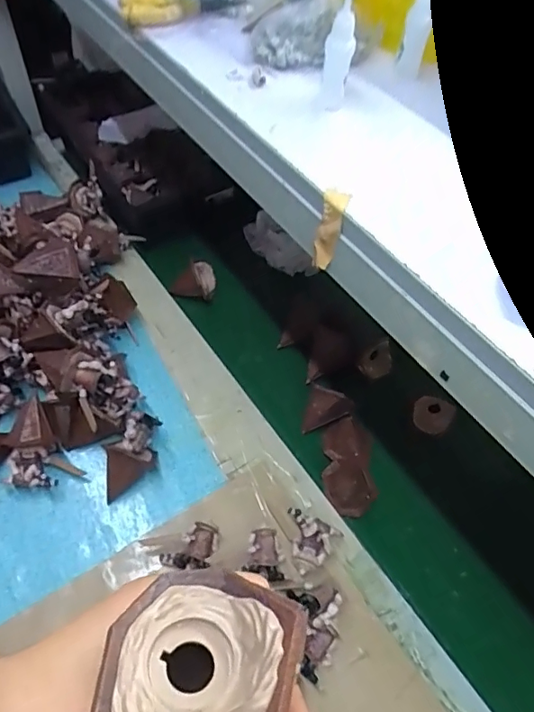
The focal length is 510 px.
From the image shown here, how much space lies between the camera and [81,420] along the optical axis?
2.073 ft

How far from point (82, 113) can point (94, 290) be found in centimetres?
55.7

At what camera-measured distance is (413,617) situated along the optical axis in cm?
54.6

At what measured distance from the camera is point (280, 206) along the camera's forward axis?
43.3 cm

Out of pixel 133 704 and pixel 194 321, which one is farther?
pixel 194 321

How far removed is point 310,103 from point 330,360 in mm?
355

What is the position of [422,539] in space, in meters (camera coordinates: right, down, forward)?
(0.183, 0.215, 0.606)

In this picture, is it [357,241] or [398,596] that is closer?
[357,241]

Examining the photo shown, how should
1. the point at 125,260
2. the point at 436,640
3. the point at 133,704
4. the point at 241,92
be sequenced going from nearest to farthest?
the point at 133,704 → the point at 241,92 → the point at 436,640 → the point at 125,260

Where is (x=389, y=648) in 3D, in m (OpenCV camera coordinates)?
(0.125, 0.299, 0.527)

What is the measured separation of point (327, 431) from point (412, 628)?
23.6 cm

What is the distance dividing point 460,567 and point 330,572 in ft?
0.511

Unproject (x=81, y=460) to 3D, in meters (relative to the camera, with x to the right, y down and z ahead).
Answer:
(-0.227, 0.127, 0.617)

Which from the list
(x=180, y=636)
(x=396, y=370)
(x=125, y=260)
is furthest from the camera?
(x=125, y=260)

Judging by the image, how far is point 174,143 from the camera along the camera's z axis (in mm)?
947

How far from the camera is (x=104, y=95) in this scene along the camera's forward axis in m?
1.002

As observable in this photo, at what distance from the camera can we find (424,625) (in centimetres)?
54.1

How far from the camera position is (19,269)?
1.967 feet

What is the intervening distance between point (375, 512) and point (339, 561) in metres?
0.083

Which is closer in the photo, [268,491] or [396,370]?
[268,491]

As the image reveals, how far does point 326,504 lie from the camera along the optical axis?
1.991 feet

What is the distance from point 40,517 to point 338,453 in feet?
1.174

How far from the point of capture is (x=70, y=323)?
24.11 inches
